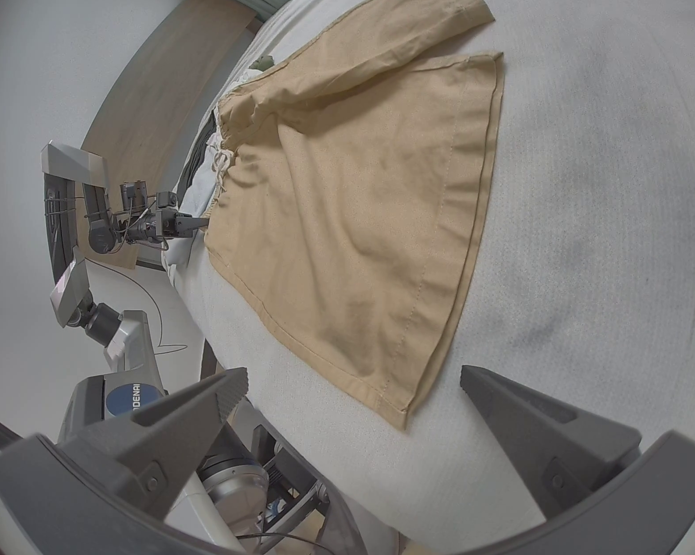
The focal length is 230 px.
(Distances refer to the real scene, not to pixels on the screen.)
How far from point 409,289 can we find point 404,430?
0.080 metres

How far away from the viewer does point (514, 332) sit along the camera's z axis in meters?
0.087

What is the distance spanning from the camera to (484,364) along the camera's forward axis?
0.095 m

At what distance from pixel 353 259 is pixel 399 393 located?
0.288 feet

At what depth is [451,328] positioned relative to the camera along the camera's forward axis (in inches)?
4.23

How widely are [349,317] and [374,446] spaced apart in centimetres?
8.4

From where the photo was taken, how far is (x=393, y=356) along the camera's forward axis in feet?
0.411

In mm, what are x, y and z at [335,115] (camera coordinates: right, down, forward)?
(-13, -157, 192)

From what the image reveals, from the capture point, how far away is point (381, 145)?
0.508 feet

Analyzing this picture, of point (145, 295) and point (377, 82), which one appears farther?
point (145, 295)

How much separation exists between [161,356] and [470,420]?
4.629 feet

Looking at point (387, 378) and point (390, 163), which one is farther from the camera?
point (390, 163)

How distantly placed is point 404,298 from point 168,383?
4.805 feet

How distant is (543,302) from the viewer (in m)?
0.081

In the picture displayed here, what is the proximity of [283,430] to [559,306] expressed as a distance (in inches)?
8.56

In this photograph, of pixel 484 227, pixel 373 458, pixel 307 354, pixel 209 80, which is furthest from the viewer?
pixel 209 80

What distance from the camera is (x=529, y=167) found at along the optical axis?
87mm

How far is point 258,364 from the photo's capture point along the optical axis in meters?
0.214

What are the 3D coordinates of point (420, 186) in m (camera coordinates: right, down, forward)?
(0.044, -0.055, 0.129)

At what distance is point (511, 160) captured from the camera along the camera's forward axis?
0.094m

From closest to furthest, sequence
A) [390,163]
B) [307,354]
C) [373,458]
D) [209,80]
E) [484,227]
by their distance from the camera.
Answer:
[484,227]
[373,458]
[390,163]
[307,354]
[209,80]

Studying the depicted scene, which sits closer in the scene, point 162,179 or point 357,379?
point 357,379

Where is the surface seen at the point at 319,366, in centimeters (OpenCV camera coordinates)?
(-2.0, 6.4, 16.1)
